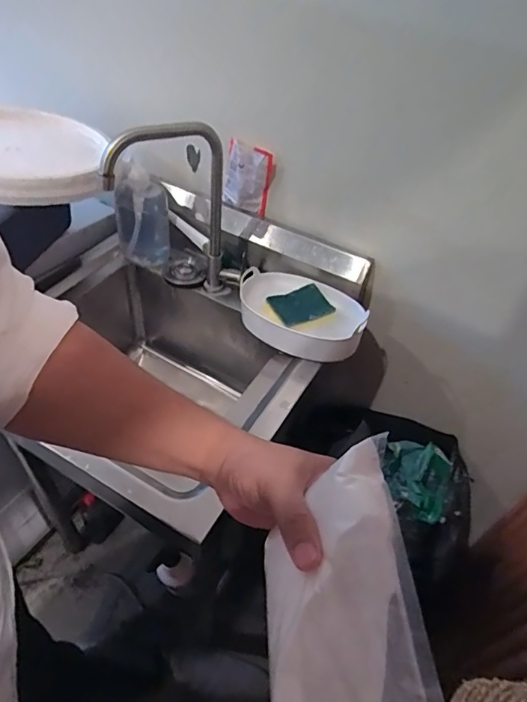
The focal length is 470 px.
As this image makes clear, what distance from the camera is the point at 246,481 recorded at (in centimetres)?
35.0

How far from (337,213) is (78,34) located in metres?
0.56

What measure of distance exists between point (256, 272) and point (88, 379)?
46.3 cm

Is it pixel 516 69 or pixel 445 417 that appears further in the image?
pixel 445 417

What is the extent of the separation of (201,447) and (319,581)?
5.36 inches

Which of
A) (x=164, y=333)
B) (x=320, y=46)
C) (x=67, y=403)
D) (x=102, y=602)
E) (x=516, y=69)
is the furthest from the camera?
(x=102, y=602)

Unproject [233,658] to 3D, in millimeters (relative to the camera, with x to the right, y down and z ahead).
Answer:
(-72, 732, 1118)

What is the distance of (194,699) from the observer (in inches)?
39.59

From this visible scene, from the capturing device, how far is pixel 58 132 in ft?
2.65

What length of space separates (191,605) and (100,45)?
122.5 centimetres

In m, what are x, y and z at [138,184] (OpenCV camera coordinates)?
(-0.215, -0.287, 0.810)

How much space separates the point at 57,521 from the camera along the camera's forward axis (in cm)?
115.4

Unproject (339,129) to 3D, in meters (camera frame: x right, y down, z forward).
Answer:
(0.094, -0.274, 0.581)

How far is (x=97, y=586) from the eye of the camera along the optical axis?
121.1cm

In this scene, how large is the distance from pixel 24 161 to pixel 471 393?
0.83 metres

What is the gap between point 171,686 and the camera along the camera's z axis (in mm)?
1020

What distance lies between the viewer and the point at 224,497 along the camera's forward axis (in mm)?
391

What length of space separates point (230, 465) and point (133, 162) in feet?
2.04

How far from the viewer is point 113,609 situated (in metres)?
1.18

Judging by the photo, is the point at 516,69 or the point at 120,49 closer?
the point at 516,69

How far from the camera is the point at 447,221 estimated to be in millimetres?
658

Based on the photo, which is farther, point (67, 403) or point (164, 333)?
point (164, 333)

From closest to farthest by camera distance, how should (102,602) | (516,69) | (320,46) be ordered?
(516,69)
(320,46)
(102,602)
